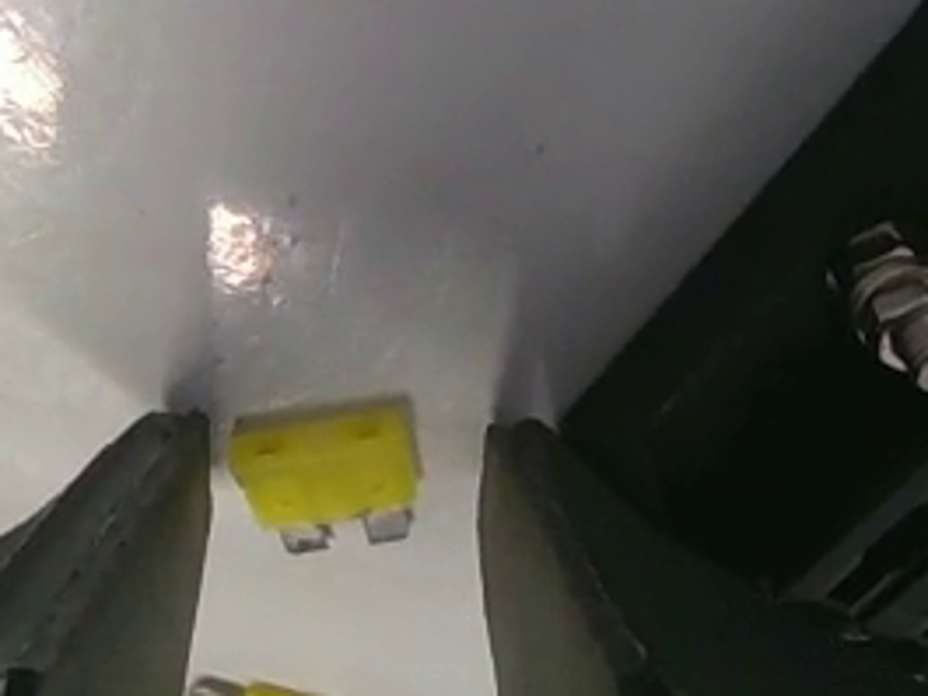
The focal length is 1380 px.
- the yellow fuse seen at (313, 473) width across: 0.7 inches
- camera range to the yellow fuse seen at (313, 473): 5.8 inches
